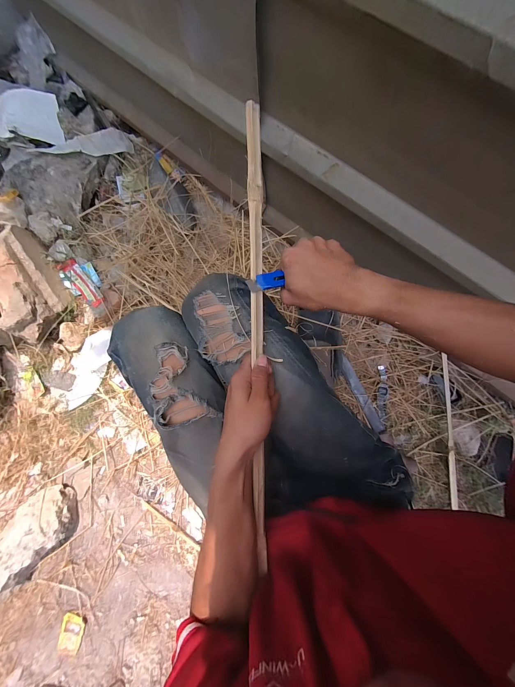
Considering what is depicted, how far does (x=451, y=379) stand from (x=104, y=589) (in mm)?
1225

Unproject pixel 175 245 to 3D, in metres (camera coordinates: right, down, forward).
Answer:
(-0.272, -0.322, 0.816)

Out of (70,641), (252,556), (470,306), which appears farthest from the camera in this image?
(70,641)

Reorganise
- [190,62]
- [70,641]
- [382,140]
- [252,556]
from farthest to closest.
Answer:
[70,641], [190,62], [382,140], [252,556]

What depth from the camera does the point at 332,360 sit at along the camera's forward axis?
28.41 inches

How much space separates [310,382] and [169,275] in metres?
0.646

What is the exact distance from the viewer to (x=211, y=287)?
0.356 m

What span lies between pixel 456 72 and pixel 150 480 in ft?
3.528

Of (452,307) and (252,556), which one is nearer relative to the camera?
(452,307)

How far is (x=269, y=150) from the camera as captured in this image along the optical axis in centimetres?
53.5

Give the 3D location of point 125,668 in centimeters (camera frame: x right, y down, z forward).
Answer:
(-38.0, 93.2, 70.8)

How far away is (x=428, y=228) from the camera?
1.523 feet

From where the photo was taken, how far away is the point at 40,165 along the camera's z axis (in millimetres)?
848

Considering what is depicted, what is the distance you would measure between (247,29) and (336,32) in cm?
15.2

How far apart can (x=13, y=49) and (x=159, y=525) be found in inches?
71.28

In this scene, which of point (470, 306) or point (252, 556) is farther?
point (252, 556)

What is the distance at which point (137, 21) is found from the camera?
545 mm

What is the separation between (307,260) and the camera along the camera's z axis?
0.315m

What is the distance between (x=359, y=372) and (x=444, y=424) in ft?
0.902

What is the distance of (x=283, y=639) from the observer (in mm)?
232

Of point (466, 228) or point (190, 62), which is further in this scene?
point (190, 62)

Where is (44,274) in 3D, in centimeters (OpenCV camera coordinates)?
(-67.9, -22.0, 78.9)

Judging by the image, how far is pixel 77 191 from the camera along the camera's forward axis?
0.845 m
